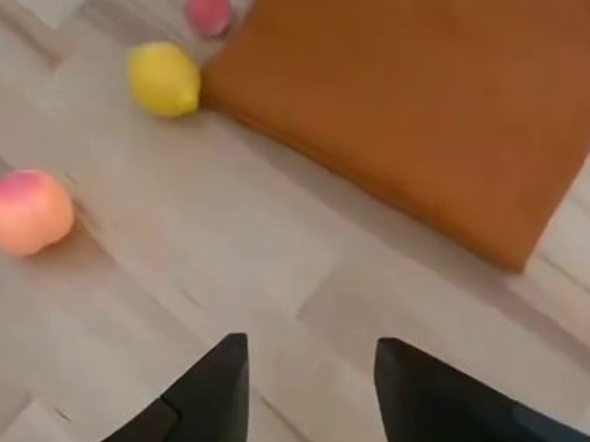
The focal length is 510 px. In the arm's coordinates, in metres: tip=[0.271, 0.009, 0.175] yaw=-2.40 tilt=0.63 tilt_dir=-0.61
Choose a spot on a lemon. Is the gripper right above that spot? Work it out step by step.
Lemon: pixel (164, 73)
Where the gripper would land: (329, 388)
Gap right in the picture ≈ -0.092 m
Gap up in the picture ≈ 0.184 m
Picture right, in the arm's axes = (cos(yaw), sin(yaw)) = (cos(-2.40), sin(-2.40)) = (-0.737, -0.675)
Picture up, in the arm's axes = (-sin(yaw), cos(yaw)) = (0.675, -0.737)
Move = gap right · picture right + gap up · picture up = -0.092 · (-0.737, -0.675) + 0.184 · (0.675, -0.737) = (0.192, -0.074) m
Target = tip + move = (0.271, 0.009) + (0.192, -0.074) = (0.463, -0.065) m
Length of the move = √(0.192² + (-0.074)²) = 0.206 m
Lined up (within 0.02 m)? 0.206 ≥ 0.02, so no
